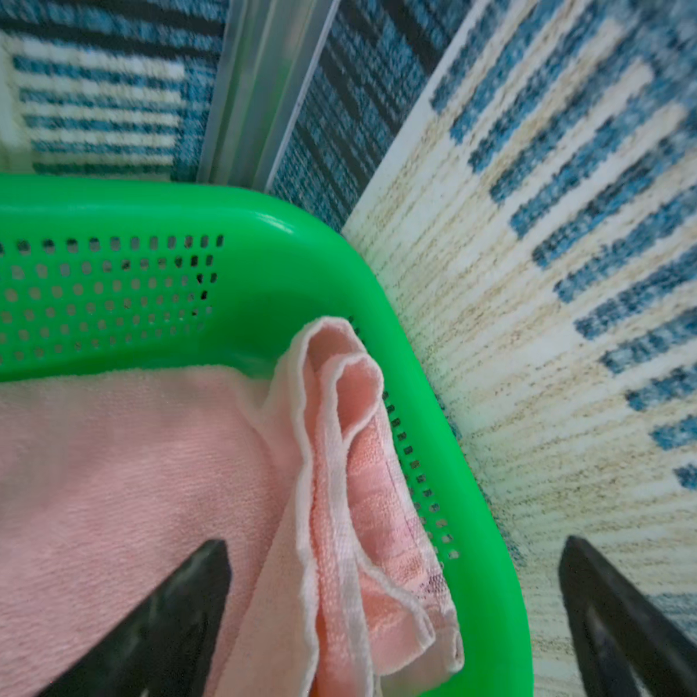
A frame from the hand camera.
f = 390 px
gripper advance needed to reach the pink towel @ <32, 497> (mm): 56
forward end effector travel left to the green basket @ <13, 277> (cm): 8.9
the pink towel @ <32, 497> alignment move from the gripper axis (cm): left: 14.7, down: 3.7
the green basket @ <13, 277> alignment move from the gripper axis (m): left: 0.149, up: 0.040
